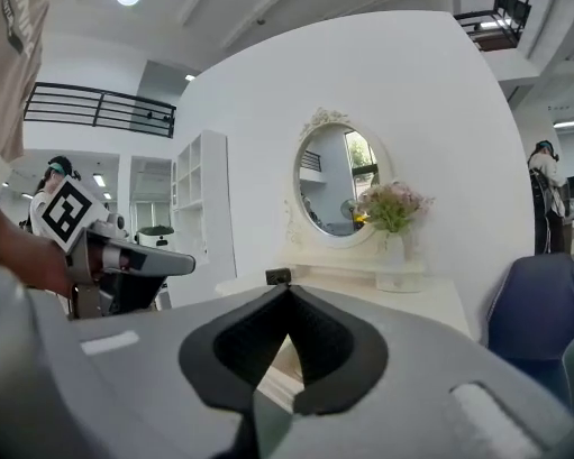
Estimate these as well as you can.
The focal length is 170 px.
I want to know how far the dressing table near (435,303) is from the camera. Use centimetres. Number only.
41.2
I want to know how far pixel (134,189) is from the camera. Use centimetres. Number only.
369.9
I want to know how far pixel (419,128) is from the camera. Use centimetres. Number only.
49.6
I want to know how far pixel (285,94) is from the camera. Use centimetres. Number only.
87.8
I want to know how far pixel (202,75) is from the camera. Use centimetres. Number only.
171.7
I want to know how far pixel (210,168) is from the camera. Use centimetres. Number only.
125.2
